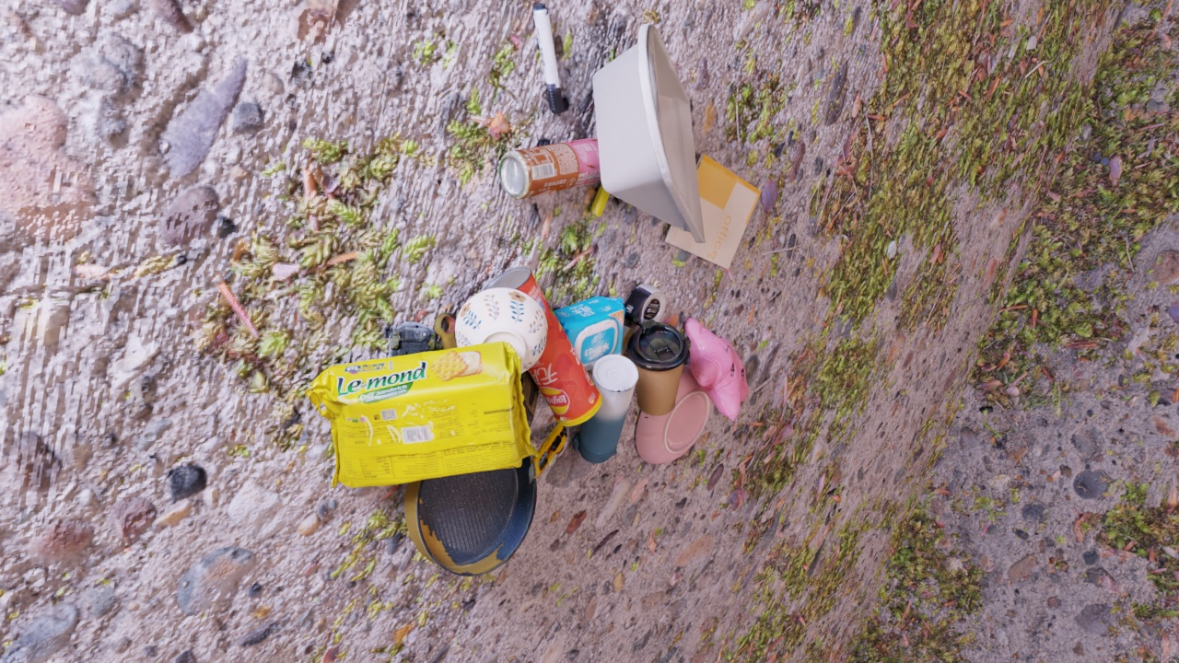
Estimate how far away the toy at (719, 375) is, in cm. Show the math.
Edge pixels: (685, 321), (746, 398)
Physical size across the line of sight ≈ 16.9 cm
Size in the image = √((746 − 685)² + (398 − 321)²) = 98 px
Focal length ≈ 850 px
Distance = focal length × physical size / size in the image = 850 × 16.9 / 98 = 146.6 cm
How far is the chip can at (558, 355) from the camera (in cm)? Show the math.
Edge pixels: (503, 272), (587, 421)
Physical size across the line of sight ≈ 22.2 cm
Size in the image = √((587 − 503)² + (421 − 272)²) = 171 px
Distance = focal length × physical size / size in the image = 850 × 22.2 / 171 = 110.4 cm
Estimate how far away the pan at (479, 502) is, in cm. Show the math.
Edge pixels: (450, 313), (471, 576)
Physical size across the line of sight ≈ 34.2 cm
Size in the image = √((471 − 450)² + (576 − 313)²) = 264 px
Distance = focal length × physical size / size in the image = 850 × 34.2 / 264 = 110.1 cm
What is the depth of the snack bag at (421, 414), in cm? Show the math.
Edge pixels: (309, 399), (520, 370)
Physical size across the line of sight ≈ 24.5 cm
Size in the image = √((520 − 309)² + (399 − 370)²) = 213 px
Distance = focal length × physical size / size in the image = 850 × 24.5 / 213 = 97.8 cm
